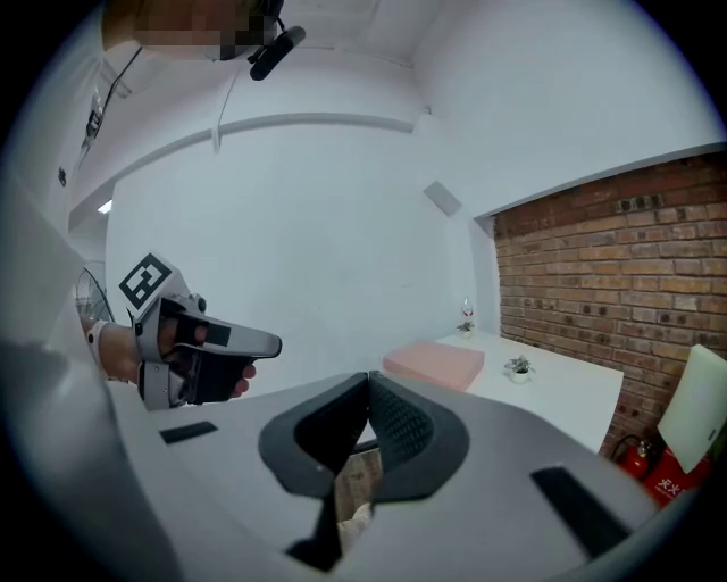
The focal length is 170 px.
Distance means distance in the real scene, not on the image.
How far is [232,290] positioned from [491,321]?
4.887ft

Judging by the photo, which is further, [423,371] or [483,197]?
[483,197]

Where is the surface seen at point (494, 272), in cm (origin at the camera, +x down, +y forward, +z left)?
(-11.1, 92.0, -80.3)

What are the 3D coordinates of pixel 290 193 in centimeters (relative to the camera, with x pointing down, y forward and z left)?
(-51.2, 80.0, 40.1)

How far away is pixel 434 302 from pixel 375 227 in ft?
1.836

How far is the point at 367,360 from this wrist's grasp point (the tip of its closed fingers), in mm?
870

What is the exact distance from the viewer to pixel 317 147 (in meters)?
0.823

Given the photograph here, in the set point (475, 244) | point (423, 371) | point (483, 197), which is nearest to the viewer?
point (423, 371)

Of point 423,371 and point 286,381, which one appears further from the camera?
point 286,381

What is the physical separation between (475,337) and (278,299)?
1.051 meters

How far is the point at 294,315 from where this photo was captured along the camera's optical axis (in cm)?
82.1

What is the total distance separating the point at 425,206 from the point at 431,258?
0.332 metres

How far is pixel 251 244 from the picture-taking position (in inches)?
30.19

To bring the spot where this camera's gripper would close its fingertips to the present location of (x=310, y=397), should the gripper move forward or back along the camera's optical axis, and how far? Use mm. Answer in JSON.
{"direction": "back", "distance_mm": 32}

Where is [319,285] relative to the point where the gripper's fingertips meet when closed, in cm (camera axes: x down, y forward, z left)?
(-7.4, 74.0, 22.4)

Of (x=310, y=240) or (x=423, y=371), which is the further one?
(x=310, y=240)

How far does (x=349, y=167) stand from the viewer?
0.866 metres

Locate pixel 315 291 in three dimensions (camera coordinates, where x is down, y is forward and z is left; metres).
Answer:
(0.008, 0.842, 0.254)

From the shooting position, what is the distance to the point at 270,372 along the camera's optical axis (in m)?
0.800

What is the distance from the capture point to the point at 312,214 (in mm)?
831

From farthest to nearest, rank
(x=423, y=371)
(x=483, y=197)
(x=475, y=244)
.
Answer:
(x=475, y=244) > (x=483, y=197) > (x=423, y=371)

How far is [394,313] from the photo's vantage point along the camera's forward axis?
3.082ft

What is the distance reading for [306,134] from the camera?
0.802 meters

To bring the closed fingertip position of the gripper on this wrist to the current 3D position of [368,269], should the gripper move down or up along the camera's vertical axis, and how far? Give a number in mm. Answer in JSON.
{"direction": "up", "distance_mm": 159}

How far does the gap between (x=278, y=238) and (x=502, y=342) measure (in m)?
1.227

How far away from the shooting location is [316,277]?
2.762 feet

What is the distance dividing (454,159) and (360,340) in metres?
1.241
